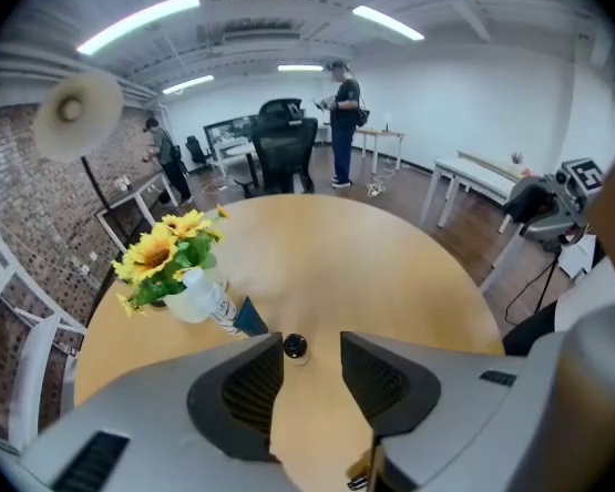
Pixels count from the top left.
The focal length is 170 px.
The actual distance between the spot at pixel (350, 131) and the spot at pixel (181, 200) is close to 11ft.
From where the picture was taken, the spot at pixel (392, 139) is about 11ft away.
As the crow flies, the spot at pixel (338, 232) to the spot at pixel (182, 166) is 12ft.
The spot at pixel (181, 200) appears at a camera distance of 9ft.
